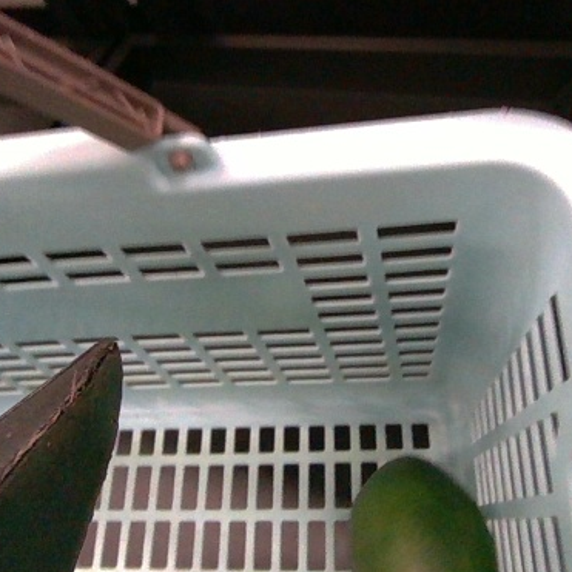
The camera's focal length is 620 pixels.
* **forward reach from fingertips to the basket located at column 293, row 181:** 8.6 centimeters
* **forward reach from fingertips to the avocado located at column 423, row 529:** 8.9 centimeters
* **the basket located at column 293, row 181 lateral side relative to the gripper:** Left
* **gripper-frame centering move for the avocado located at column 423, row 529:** Right 3.5 centimeters, down 17.7 centimeters
